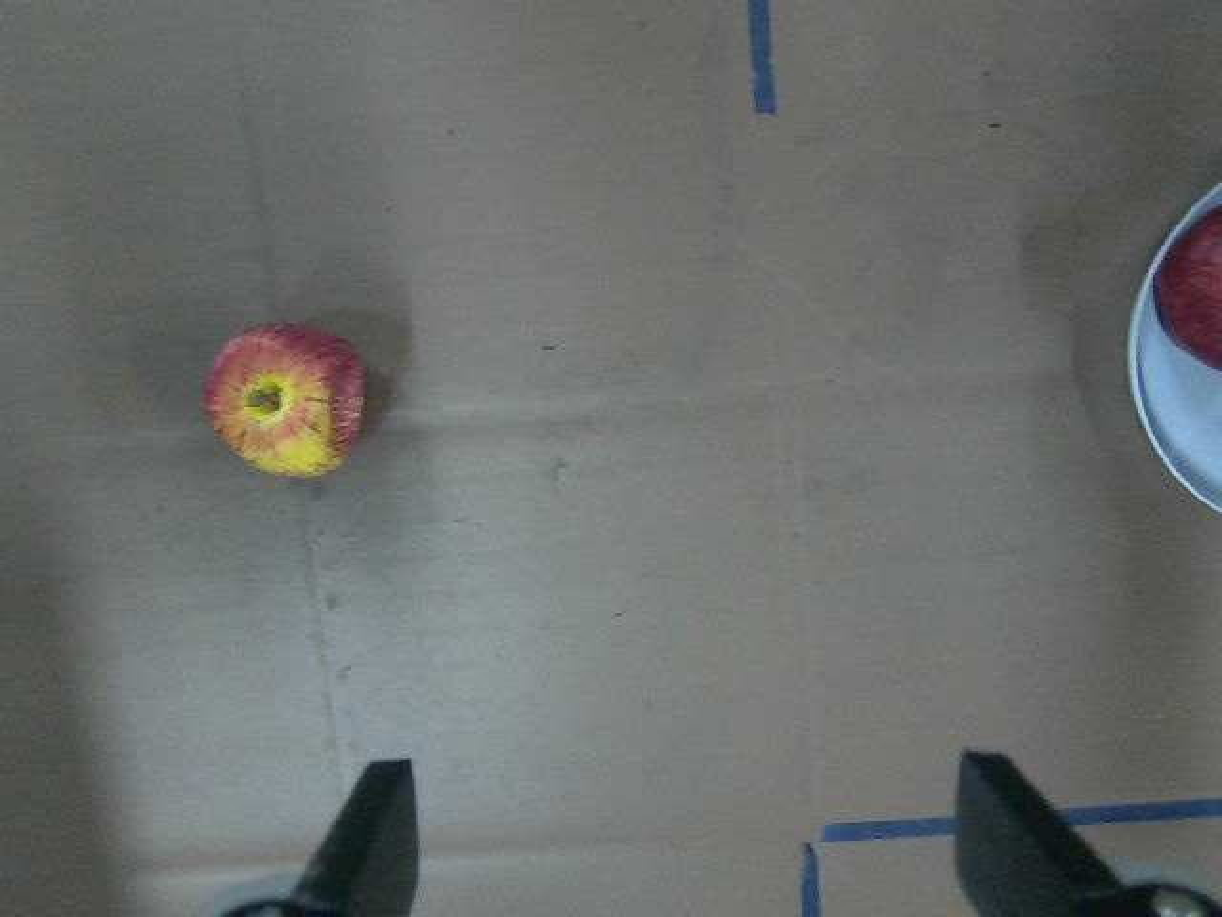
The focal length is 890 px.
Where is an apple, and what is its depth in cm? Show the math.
Pixel: (287, 383)
Edges: (207, 401), (361, 401)
Apparent span = 361 - 207 = 154 px
Actual span ≈ 6.6 cm
Distance from the camera = focal length × actual span / apparent span = 890 × 6.6 / 154 = 38.1 cm
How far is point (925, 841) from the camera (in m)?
0.476
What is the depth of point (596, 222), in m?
0.431
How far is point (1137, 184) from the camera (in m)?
0.423
